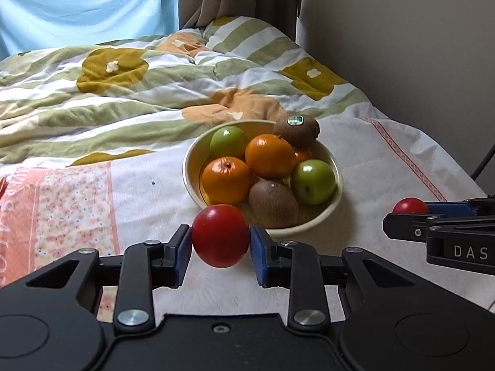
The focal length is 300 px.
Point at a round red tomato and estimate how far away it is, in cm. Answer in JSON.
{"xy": [221, 235], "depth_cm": 14.0}
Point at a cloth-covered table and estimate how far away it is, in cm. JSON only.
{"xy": [378, 162], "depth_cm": 43.4}
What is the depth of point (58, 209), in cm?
34.7
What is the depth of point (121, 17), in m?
1.34
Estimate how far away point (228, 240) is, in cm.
14.0
